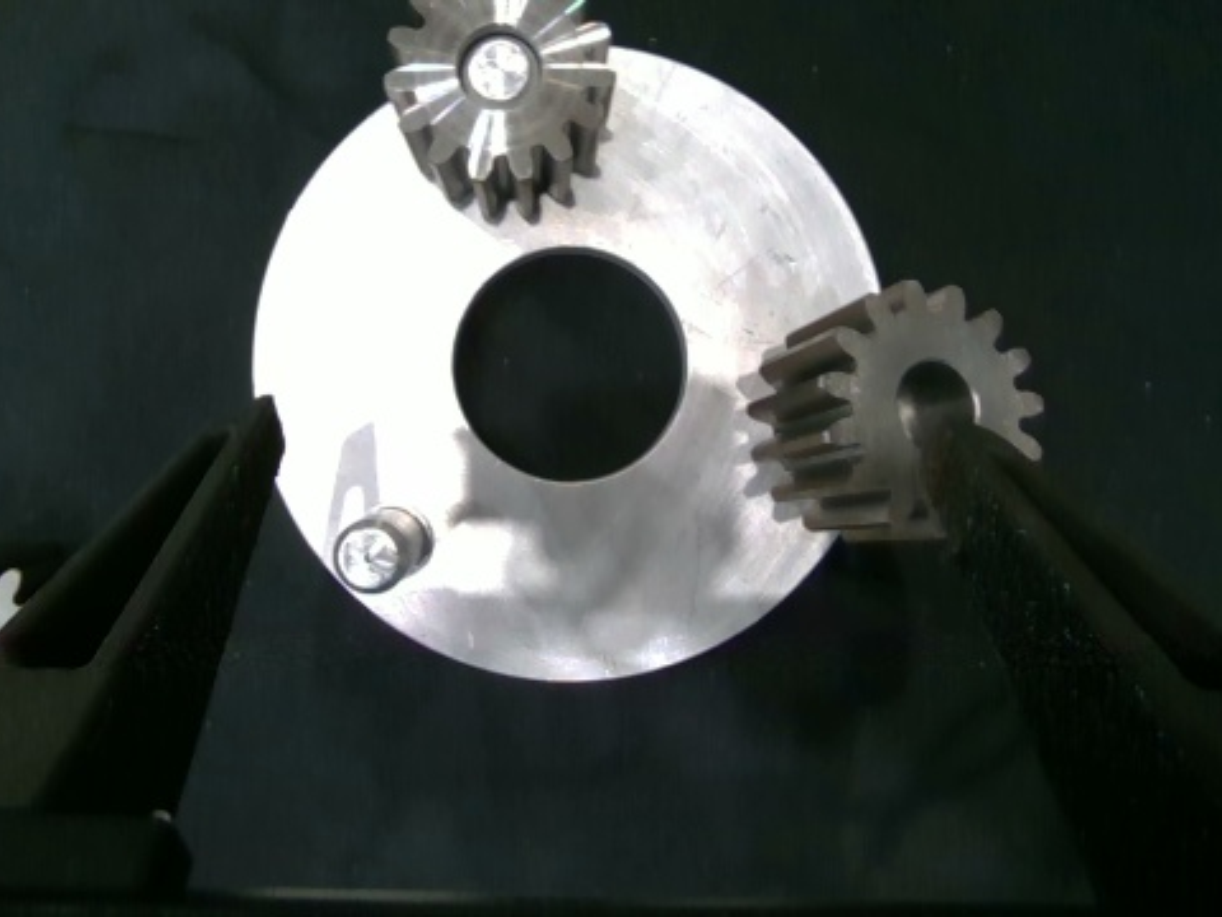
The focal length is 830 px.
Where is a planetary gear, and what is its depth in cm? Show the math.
Location: (502, 77)
Edges: (398, 110), (607, 110)
Size in pixels = 607 - 398 = 209 px
Actual size: about 3.8 cm
Distance from the camera = focal length * actual size / size in pixels = 830 * 3.8 / 209 = 15.1 cm
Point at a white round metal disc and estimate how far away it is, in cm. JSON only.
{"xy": [589, 582], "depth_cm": 17.8}
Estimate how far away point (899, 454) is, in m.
0.13
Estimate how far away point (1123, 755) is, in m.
0.08
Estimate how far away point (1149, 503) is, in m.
0.18
